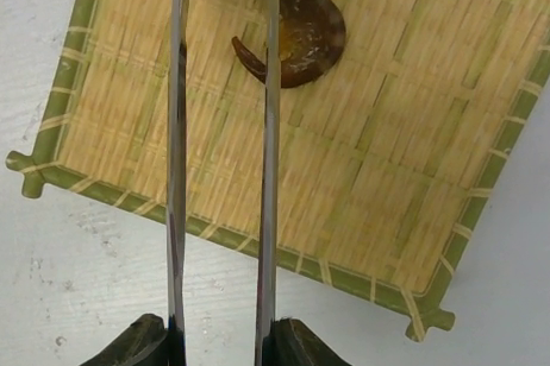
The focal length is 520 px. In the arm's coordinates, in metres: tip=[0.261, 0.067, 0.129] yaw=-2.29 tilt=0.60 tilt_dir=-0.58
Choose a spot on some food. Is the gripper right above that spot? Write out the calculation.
Food: at (312, 23)
Going straight down, the gripper lands at: (245, 233)
Gap right in the image ≈ 0.029 m
Gap up in the image ≈ 0.097 m
Image right, in the arm's axes = (cos(yaw), sin(yaw)) = (cos(-2.29), sin(-2.29)) = (-0.659, -0.752)
Image up, in the arm's axes = (-sin(yaw), cos(yaw)) = (0.752, -0.659)
Move = gap right × image right + gap up × image up = 0.029 × (-0.659, -0.752) + 0.097 × (0.752, -0.659) = (0.054, -0.086) m
New position = tip + move = (0.261, 0.067) + (0.054, -0.086) = (0.315, -0.019) m
Length of the move = √(0.054² + (-0.086)²) = 0.102 m
Lined up (within 0.02 m)? 0.102 ≥ 0.02, so no
